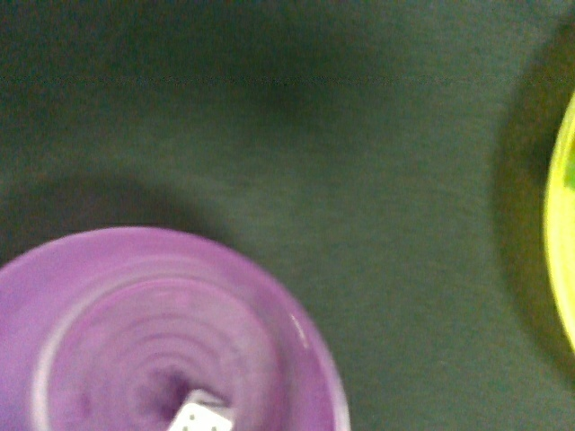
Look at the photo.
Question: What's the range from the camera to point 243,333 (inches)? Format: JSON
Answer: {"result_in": 7}

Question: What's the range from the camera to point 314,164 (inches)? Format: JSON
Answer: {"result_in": 8}

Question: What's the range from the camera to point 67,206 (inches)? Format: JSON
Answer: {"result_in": 8}

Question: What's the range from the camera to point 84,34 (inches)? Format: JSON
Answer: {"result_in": 8}

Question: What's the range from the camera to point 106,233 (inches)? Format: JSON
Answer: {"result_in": 6}

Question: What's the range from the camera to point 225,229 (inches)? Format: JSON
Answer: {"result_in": 8}

